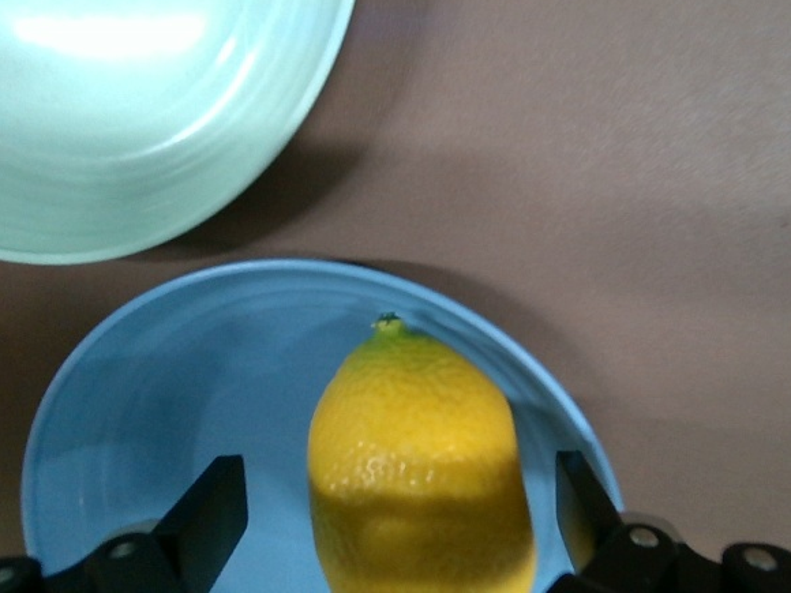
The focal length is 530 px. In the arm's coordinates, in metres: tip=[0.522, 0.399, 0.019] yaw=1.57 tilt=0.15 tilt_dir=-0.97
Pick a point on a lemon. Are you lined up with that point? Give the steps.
Lemon: at (422, 464)
Going straight down, the gripper lands at: (402, 459)
Gap right in the image ≈ 0.011 m
Gap up in the image ≈ 0.020 m
Image right, in the arm's axes = (cos(yaw), sin(yaw)) = (cos(1.57), sin(1.57)) = (0.001, 1.000)
Image up, in the arm's axes = (-sin(yaw), cos(yaw)) = (-1.000, 0.001)
Move = gap right × image right + gap up × image up = 0.011 × (0.001, 1.000) + 0.020 × (-1.000, 0.001) = (-0.020, 0.011) m
Target = tip + move = (0.522, 0.399) + (-0.020, 0.011) = (0.502, 0.410) m
Distance to move = √((-0.020)² + 0.011²) = 0.023 m
Lined up (within 0.02 m)? 0.023 ≥ 0.02, so no
